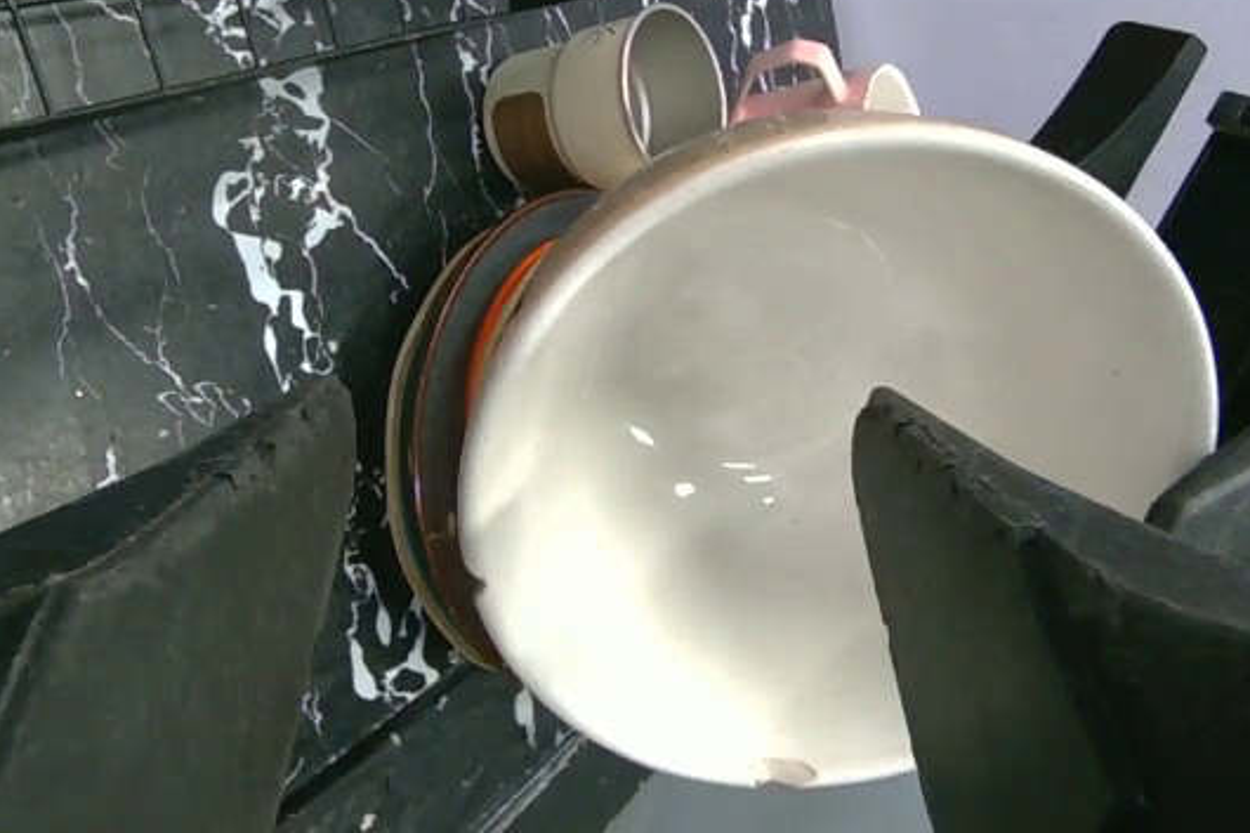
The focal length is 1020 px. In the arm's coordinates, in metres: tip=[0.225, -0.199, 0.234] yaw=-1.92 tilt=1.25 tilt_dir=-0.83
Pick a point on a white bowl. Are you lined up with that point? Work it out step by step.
White bowl: pixel (845, 253)
Spot straight below the gripper: (564, 398)
Error right in the image ≈ 0.024 m
Error up in the image ≈ 0.022 m
Image right, in the arm's axes = (cos(yaw), sin(yaw)) = (cos(-1.92), sin(-1.92)) = (-0.342, -0.940)
Image up, in the arm's axes = (-sin(yaw), cos(yaw)) = (0.940, -0.342)
Move = error right × image right + error up × image up = 0.024 × (-0.342, -0.940) + 0.022 × (0.940, -0.342) = (0.012, -0.030) m
New position = tip + move = (0.225, -0.199) + (0.012, -0.030) = (0.237, -0.229) m
Distance to move = √(0.012² + (-0.030)²) = 0.032 m
Lined up (within 0.02 m)? 0.032 ≥ 0.02, so no
